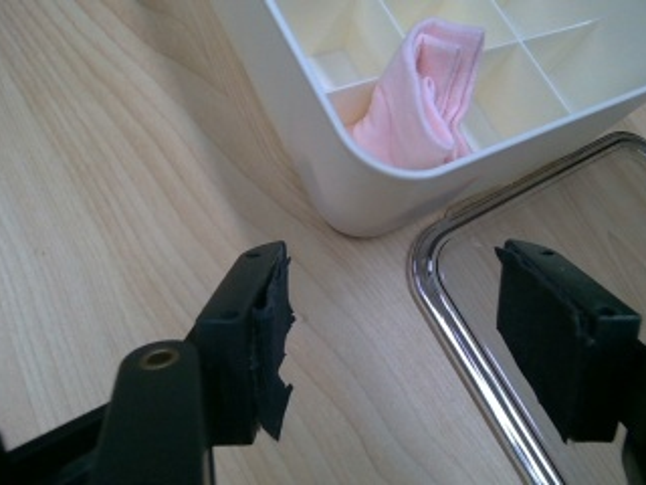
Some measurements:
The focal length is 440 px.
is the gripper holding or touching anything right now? no, its jaws are open and there's nothing between them.
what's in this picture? a black gripper is open over a light wood surface, with a white divided box holding a folded pink cloth and a clear lid or tray next to it.
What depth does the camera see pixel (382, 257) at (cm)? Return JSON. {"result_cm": 21.5}
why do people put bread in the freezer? freezing it keeps it from going stale or moldy for longer.
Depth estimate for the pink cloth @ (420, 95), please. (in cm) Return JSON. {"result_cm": 16.7}
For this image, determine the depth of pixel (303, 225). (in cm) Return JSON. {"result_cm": 21.4}
